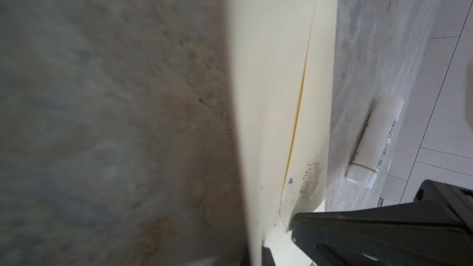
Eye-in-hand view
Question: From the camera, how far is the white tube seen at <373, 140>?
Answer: 186 mm.

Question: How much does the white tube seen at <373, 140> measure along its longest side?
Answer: 97 mm.

